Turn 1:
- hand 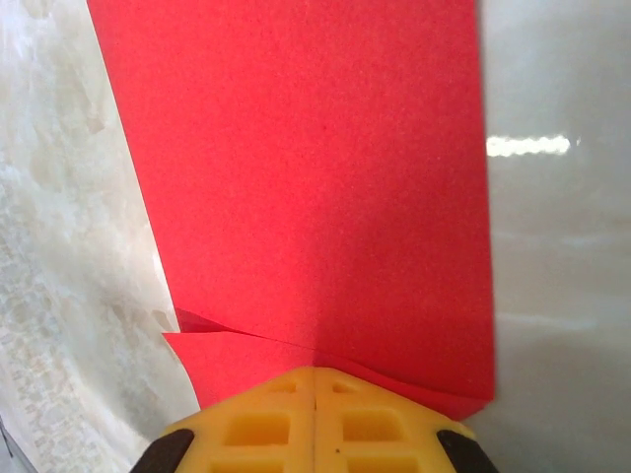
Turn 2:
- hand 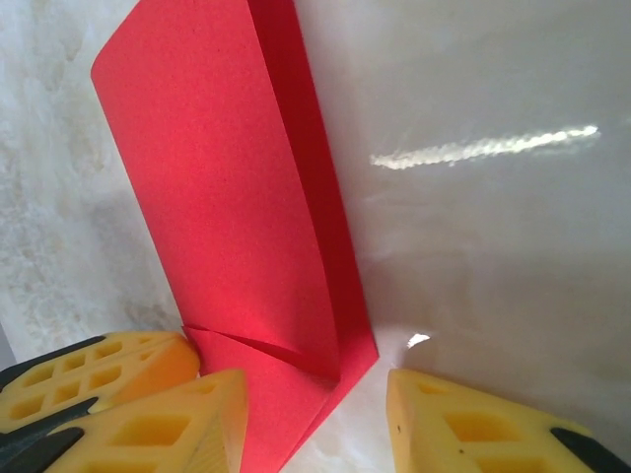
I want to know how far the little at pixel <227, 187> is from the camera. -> Roughly 4.1 inches.
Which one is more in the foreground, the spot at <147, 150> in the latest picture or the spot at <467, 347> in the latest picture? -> The spot at <467, 347> in the latest picture.
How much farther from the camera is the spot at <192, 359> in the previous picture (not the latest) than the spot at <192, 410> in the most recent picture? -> 2.3 inches.
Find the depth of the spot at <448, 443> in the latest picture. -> Roughly 2.3 inches.
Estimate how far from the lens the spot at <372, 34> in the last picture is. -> Roughly 2.9 inches.
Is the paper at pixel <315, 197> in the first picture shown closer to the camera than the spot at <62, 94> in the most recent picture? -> Yes.
